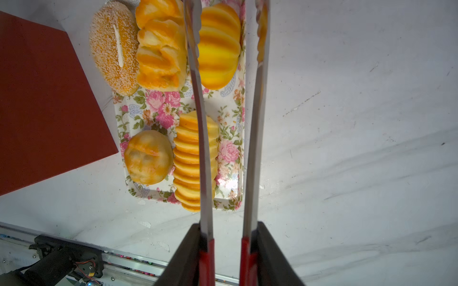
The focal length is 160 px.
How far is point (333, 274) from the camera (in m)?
0.263
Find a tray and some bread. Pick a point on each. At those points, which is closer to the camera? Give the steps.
Tray: pixel (159, 104), depth ≈ 26.1 cm
Bread: pixel (148, 159), depth ≈ 23.6 cm
Depths: 23.6 < 26.1
Closer to the camera: bread
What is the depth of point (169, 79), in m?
0.213
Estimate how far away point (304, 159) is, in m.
0.234
